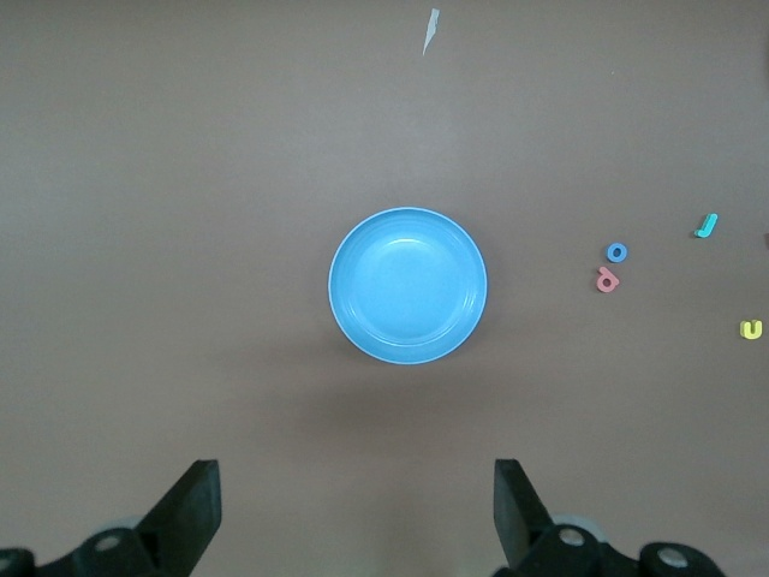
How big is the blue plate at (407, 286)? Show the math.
Real span ~ 19.8 cm
Edges: (328, 286), (487, 286)
Span in pixels = 487 - 328 = 159 px
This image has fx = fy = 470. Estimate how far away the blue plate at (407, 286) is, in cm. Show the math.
Depth = focal length * real span / span in pixels = 470 * 19.8 / 159 = 58.5 cm
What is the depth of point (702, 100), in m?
0.568
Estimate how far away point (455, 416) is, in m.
0.629
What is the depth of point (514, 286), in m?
0.604
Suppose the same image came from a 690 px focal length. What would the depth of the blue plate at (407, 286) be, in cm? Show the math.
Depth = focal length * real span / span in pixels = 690 * 19.8 / 159 = 85.9 cm
